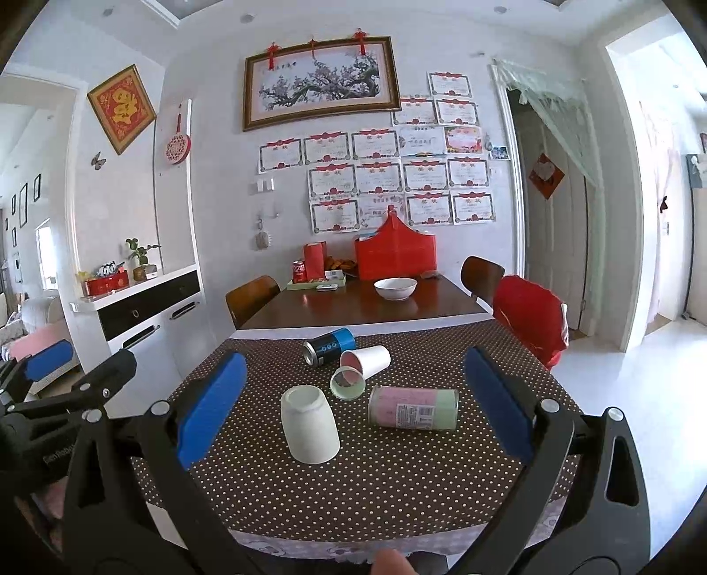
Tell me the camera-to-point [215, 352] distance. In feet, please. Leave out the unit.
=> 2.3
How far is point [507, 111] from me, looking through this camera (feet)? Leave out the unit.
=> 4.5
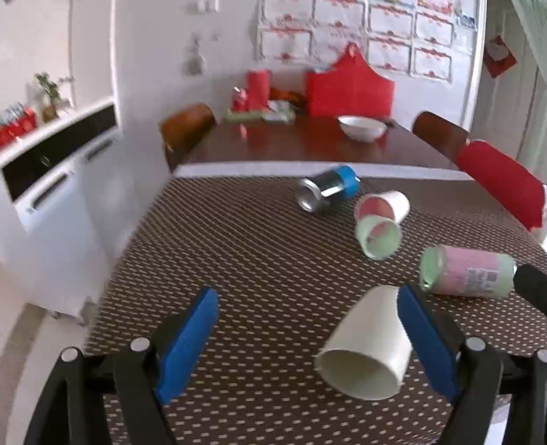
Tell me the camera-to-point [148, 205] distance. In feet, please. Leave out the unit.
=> 5.5
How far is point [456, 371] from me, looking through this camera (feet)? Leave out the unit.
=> 0.2
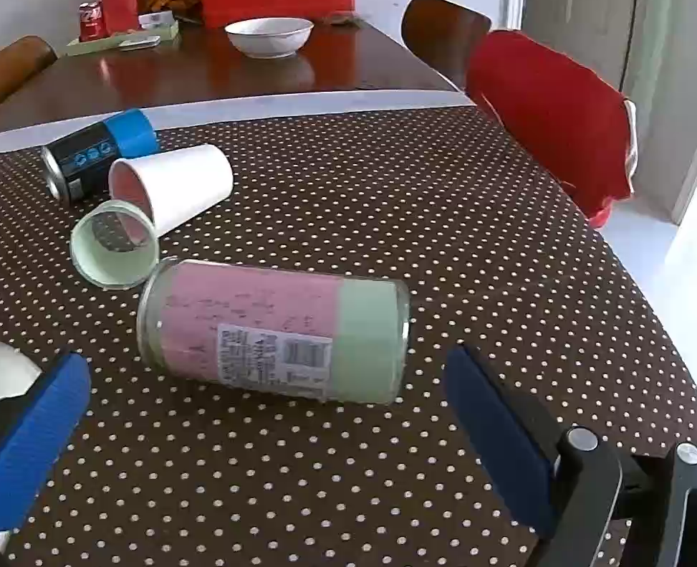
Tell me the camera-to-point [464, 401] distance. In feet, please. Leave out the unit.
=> 0.4
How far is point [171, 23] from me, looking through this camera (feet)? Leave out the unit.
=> 3.2
